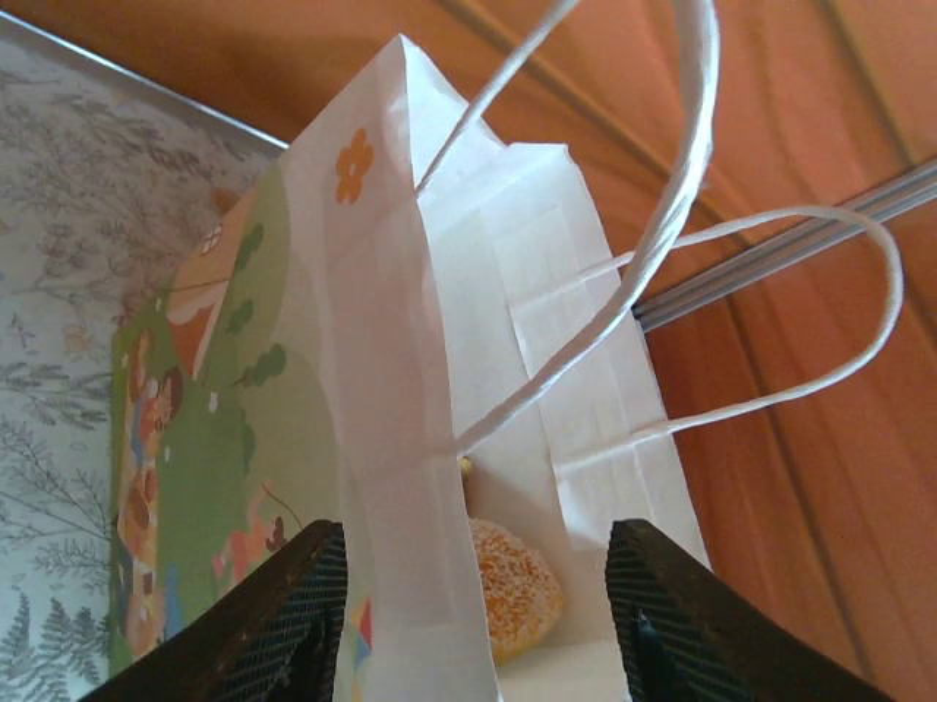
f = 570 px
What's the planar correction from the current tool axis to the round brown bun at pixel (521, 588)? right: 1.7 centimeters and down: 10.2 centimeters
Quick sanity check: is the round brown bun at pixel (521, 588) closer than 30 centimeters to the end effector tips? yep
